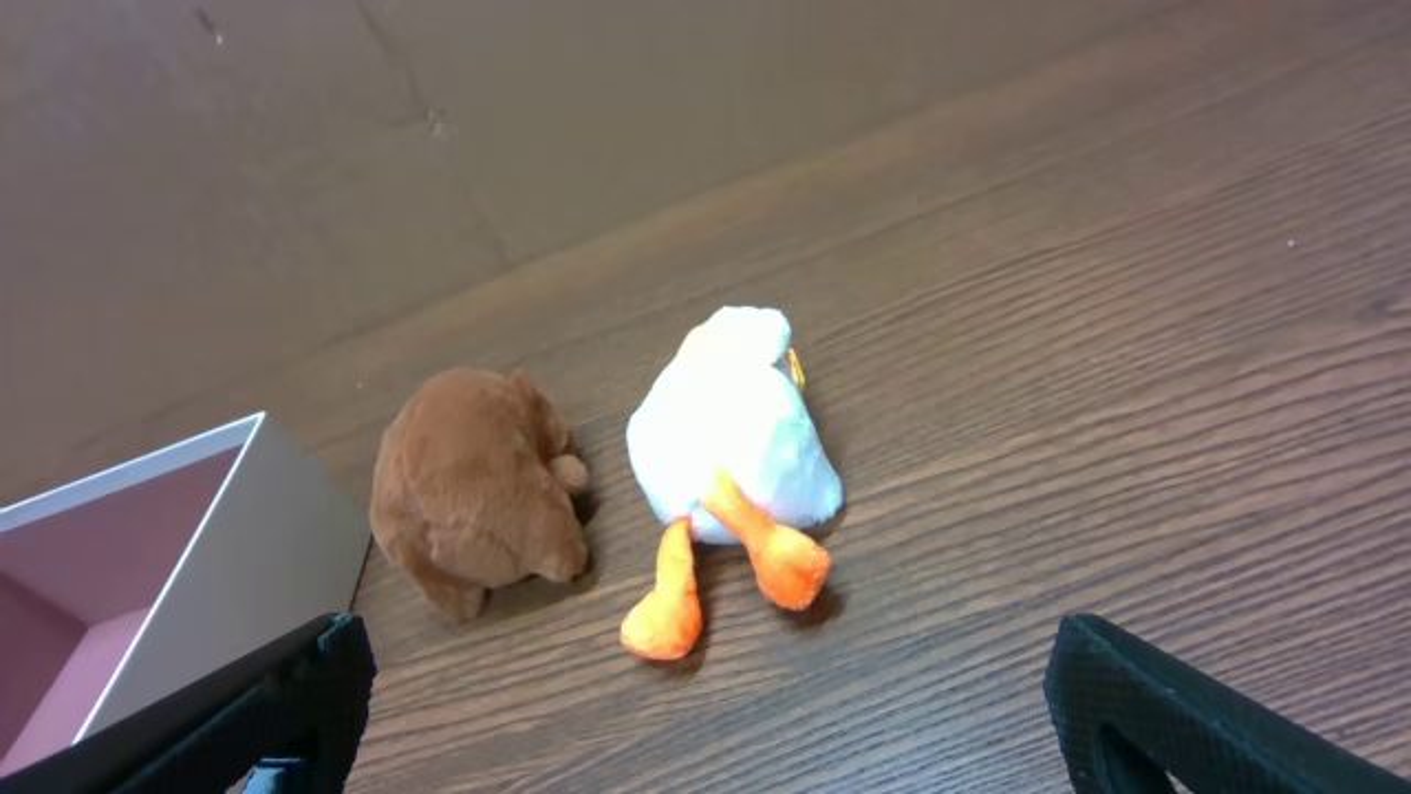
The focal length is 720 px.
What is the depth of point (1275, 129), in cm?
40.5
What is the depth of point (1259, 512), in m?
0.243
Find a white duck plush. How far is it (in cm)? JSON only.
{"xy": [733, 470], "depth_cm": 27.0}
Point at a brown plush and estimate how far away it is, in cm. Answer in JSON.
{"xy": [477, 477], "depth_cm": 28.8}
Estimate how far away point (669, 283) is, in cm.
50.4
